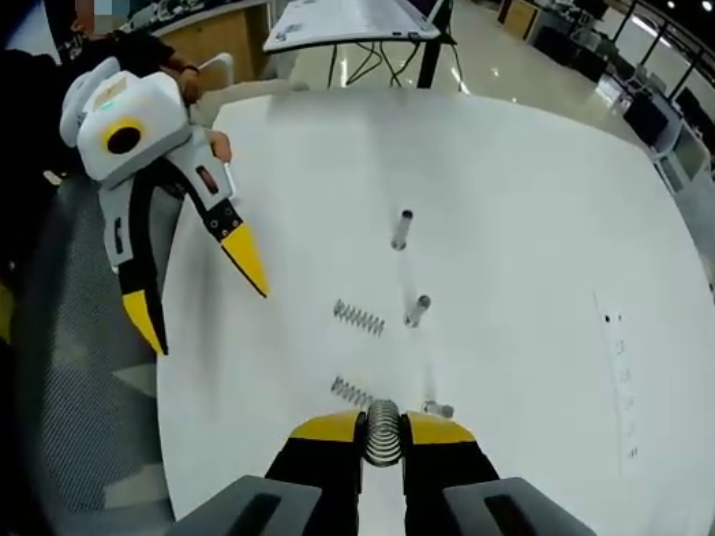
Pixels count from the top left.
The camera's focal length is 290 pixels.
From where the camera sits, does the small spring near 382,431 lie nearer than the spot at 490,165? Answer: Yes.
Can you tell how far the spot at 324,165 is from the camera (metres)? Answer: ~0.377 metres.
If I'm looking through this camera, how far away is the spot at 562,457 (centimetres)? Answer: ~21.3 centimetres.
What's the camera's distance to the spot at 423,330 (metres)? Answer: ~0.282 metres.
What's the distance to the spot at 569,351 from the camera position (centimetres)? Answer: ~27.0 centimetres.
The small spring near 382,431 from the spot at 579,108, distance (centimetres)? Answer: ~354.9 centimetres.
